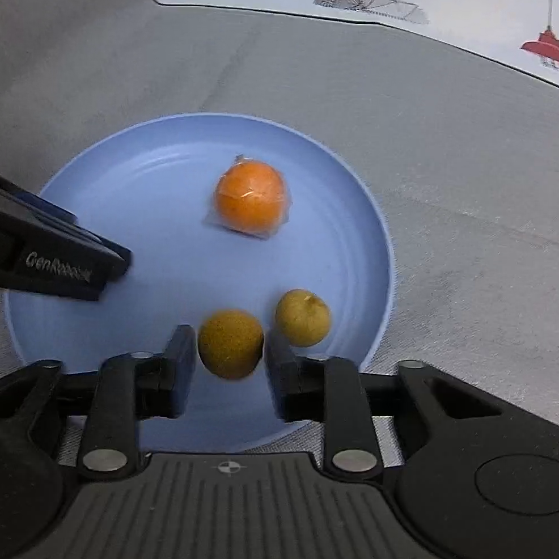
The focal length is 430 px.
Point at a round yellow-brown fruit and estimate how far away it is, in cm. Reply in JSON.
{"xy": [229, 339], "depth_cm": 13.3}
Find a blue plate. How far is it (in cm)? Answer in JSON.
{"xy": [142, 186], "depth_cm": 25.6}
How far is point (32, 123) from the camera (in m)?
0.29
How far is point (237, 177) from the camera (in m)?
0.22
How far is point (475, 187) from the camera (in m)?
0.25
